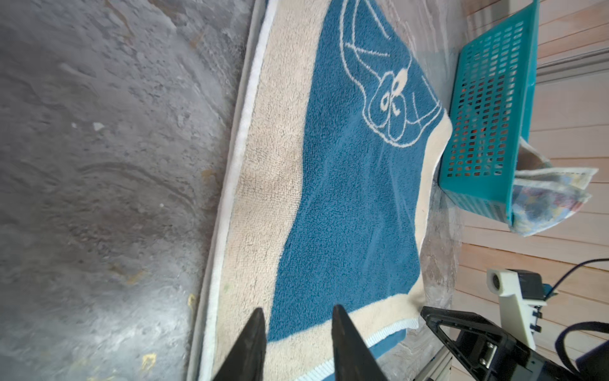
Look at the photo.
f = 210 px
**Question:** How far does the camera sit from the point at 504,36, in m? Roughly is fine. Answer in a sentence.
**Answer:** The distance between the lens and the point at 504,36 is 0.37 m.

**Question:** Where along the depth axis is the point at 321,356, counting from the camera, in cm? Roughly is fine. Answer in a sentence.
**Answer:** From where the picture was taken, the point at 321,356 is about 20 cm away.

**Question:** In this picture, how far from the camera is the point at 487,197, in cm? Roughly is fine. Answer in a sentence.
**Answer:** The z-distance from the camera to the point at 487,197 is 35 cm.

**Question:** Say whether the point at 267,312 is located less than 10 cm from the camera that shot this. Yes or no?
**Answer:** No

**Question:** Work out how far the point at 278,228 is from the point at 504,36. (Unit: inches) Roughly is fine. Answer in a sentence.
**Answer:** The segment joining the point at 278,228 and the point at 504,36 has a length of 20 in.

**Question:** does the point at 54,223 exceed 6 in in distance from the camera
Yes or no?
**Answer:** No

